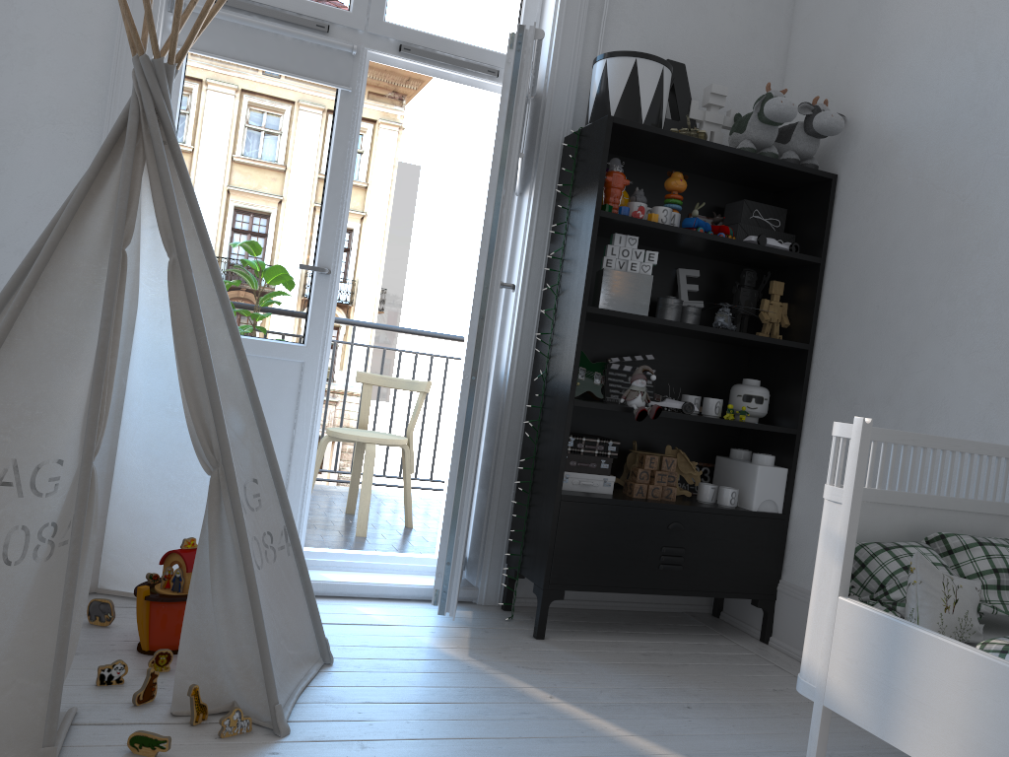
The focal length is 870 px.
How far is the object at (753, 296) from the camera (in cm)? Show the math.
Endpoints: (756, 270), (737, 331)
Physical size ≈ 23.2 cm
Apparent size = √((756 − 737)² + (331 − 270)²) = 64 px
Distance = focal length × physical size ÷ apparent size = 870 × 23.2 ÷ 64 = 315.4 cm
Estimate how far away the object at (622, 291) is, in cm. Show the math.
Endpoints: (601, 287), (650, 295)
Physical size ≈ 16.9 cm
Apparent size = √((650 − 601)² + (295 − 287)²) = 50 px
Distance = focal length × physical size ÷ apparent size = 870 × 16.9 ÷ 50 = 294.1 cm
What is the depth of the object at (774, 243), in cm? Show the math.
Endpoints: (746, 236), (799, 248)
Physical size ≈ 18.9 cm
Apparent size = √((799 − 746)² + (248 − 236)²) = 54 px
Distance = focal length × physical size ÷ apparent size = 870 × 18.9 ÷ 54 = 304.5 cm
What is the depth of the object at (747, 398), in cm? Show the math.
Endpoints: (750, 378), (750, 422)
Physical size ≈ 16.1 cm
Apparent size = 422 − 378 = 44 px
Distance = focal length × physical size ÷ apparent size = 870 × 16.1 ÷ 44 = 318.3 cm
